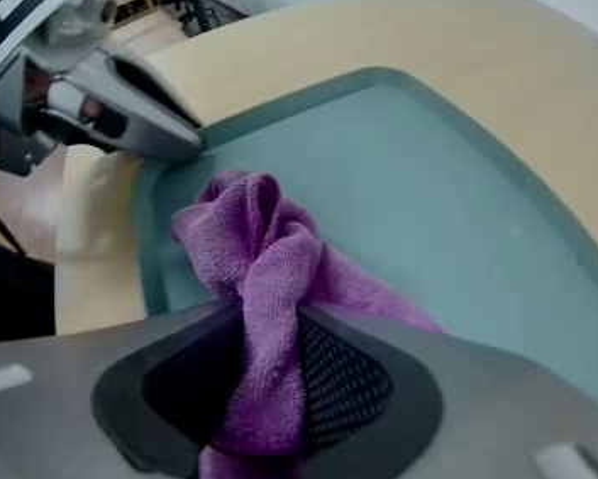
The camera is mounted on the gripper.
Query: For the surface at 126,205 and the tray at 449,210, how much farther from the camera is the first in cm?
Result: 2.5 cm
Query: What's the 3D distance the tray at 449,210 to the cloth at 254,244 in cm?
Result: 11.7 cm
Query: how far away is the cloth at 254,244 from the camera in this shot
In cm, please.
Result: 11.5 cm
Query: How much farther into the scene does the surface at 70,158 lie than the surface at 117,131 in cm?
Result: 7.7 cm
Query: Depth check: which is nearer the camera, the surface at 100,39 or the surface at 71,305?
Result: the surface at 100,39
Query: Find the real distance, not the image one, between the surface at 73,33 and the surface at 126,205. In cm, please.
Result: 12.6 cm
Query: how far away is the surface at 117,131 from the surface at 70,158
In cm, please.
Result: 15.3 cm
